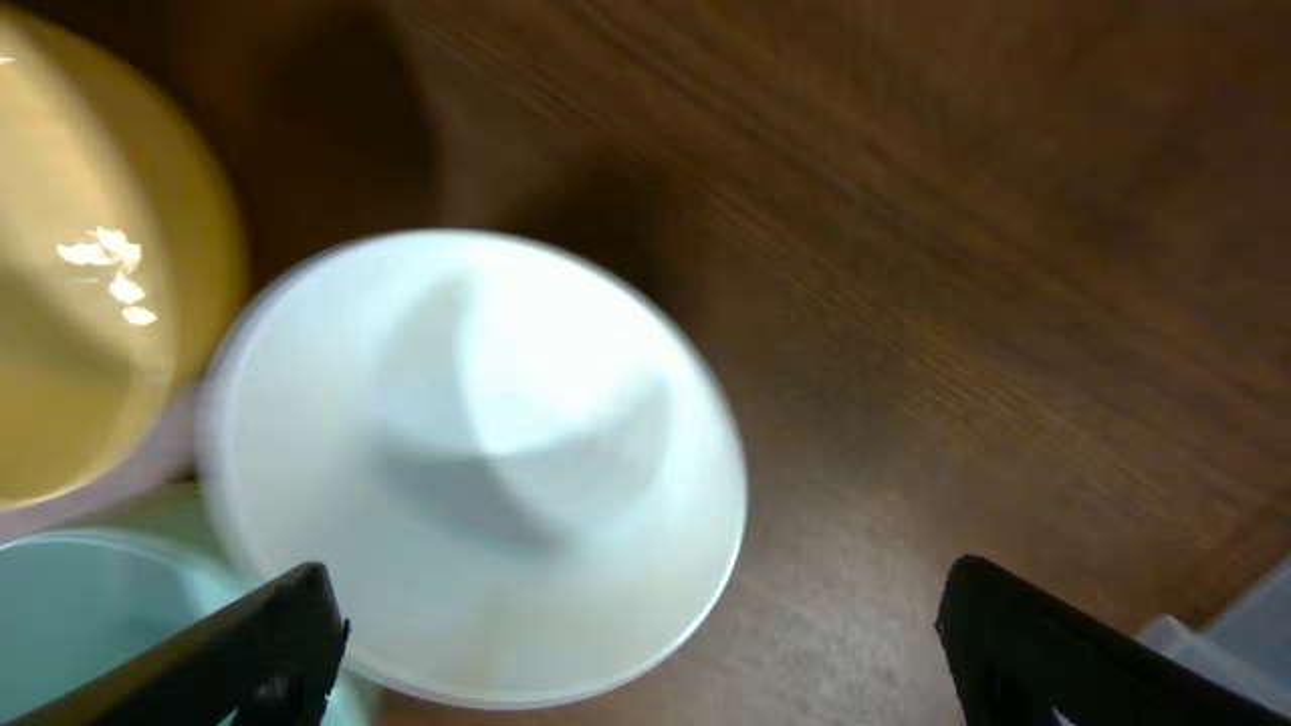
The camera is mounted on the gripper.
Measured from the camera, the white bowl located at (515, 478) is 19.7 cm away.
